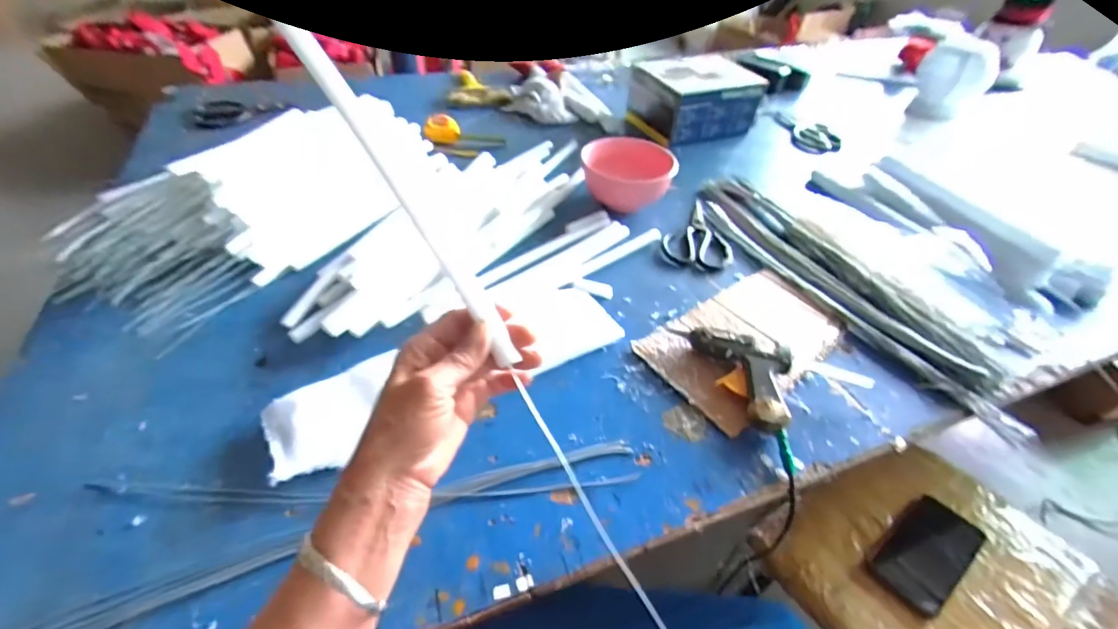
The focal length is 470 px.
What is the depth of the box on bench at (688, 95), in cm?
97.8
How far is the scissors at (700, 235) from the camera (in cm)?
72.8
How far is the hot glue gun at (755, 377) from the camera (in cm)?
52.1
